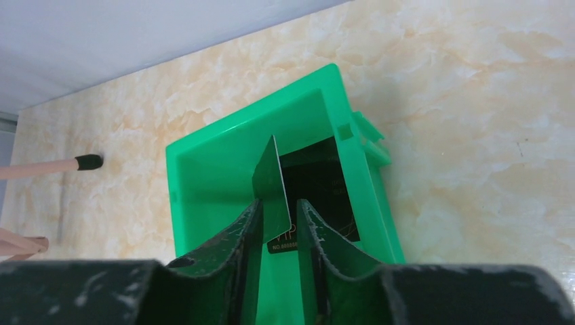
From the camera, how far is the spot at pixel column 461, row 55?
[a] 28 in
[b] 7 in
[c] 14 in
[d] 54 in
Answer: [b]
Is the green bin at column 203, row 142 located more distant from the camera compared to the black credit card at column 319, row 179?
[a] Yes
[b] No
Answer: [b]
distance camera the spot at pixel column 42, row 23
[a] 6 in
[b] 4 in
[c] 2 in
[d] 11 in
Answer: [d]
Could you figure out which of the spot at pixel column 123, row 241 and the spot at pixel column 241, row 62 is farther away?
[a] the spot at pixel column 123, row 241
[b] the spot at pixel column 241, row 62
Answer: [a]
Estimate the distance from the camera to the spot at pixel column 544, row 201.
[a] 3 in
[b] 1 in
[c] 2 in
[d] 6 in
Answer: [d]
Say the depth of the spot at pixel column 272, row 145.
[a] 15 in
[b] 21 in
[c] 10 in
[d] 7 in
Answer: [d]
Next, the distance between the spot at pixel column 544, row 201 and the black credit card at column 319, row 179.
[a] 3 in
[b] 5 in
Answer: [b]
